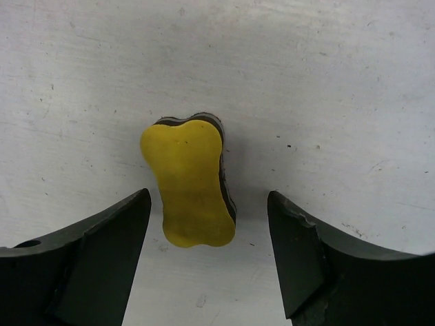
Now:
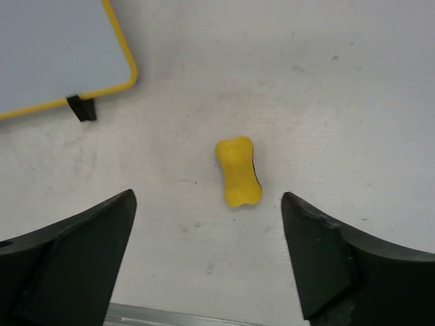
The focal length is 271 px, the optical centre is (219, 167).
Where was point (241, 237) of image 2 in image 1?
[260, 270]
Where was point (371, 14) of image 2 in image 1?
out of view
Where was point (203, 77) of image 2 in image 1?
out of view
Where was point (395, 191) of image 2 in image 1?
out of view
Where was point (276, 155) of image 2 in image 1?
[363, 147]
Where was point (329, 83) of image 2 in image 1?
out of view
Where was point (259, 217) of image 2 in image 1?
hidden
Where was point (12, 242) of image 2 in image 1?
on the gripper
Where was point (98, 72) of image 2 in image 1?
out of view
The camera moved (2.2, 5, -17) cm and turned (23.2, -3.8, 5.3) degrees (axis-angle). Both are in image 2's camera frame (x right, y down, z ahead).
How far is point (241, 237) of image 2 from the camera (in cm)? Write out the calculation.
Same point in image 1: (260, 270)
Lens distortion: small
With the camera's turn undone = (260, 270) rotated by (-23.2, 3.8, -5.3) degrees = (313, 425)
Disparity in y = 425 - 237 = 188 px
Pixels from centre = 425 - 167 = 258 px
Depth = (focal length * move down - pixels from centre * move ahead) / disparity = (271 * 5 - 258 * (-17)) / 188 = (1355 - (-4386)) / 188 = 5741 / 188 = 30.5 cm
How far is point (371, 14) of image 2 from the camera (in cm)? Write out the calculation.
Same point in image 1: out of view, so can't triangulate
Depth by eye ~ 28.1 cm
